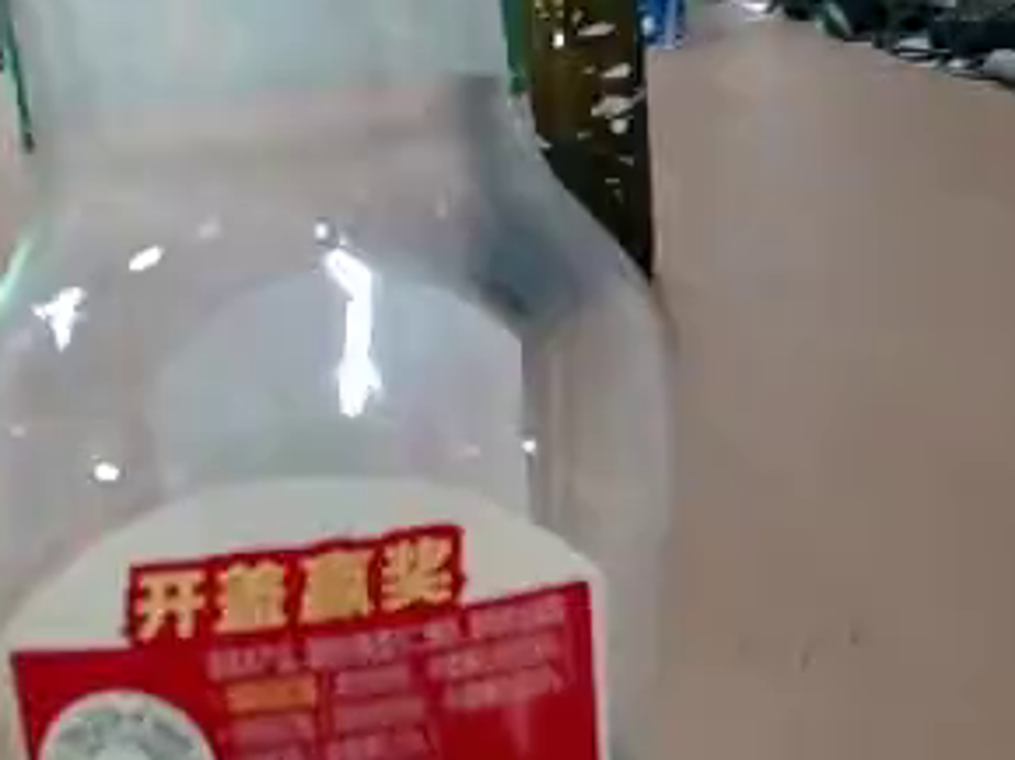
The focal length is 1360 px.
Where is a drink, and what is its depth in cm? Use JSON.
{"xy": [320, 415], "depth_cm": 9.3}
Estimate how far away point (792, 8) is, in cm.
154.4
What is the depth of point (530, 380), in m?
0.10
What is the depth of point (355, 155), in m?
0.10
